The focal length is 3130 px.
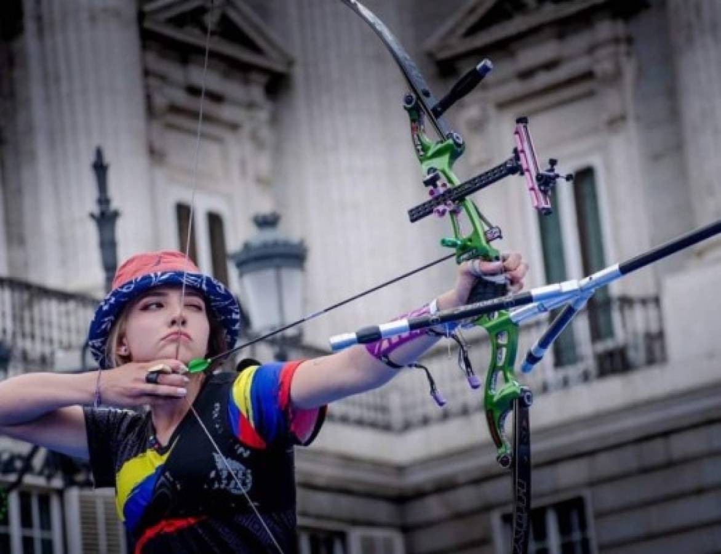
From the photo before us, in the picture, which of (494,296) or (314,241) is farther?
(314,241)

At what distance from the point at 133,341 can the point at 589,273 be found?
22.9m

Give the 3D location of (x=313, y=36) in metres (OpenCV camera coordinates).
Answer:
(-0.52, -2.67, 34.78)

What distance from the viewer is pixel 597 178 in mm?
33250

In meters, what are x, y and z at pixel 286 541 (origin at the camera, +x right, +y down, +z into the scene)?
(-0.24, 0.84, 9.98)

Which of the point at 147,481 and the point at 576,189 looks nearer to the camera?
the point at 147,481

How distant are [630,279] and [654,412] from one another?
2285mm

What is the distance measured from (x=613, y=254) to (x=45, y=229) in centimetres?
606

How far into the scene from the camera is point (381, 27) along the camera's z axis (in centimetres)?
1091

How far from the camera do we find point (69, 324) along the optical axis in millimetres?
29328

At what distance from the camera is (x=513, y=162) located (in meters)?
9.73

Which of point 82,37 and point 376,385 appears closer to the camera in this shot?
point 376,385

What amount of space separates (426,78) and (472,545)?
5396mm

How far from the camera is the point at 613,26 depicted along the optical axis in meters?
33.2

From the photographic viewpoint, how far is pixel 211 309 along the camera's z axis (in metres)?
10.4

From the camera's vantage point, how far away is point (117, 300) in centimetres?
1037

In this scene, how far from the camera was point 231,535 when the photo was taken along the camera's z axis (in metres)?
9.93

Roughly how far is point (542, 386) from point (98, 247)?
15.8 feet

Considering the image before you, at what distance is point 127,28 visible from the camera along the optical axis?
32312 mm

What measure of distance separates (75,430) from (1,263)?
2036 centimetres

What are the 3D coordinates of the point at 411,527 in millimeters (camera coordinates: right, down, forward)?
(538, 2618, 32781)
